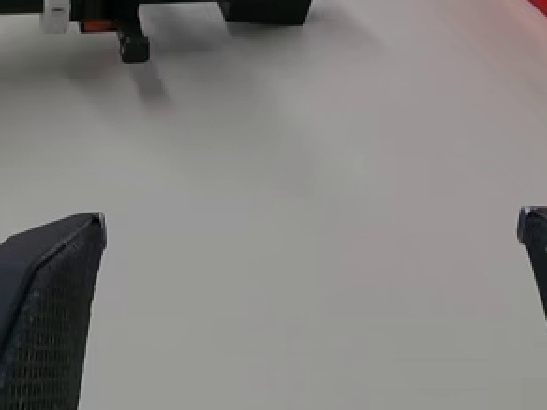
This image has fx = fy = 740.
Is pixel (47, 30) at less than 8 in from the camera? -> Nope
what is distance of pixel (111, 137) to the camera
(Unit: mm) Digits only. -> 312
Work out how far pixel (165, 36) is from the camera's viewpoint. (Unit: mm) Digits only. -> 364
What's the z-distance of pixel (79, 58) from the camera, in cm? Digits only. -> 34.6
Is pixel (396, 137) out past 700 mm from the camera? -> Nope
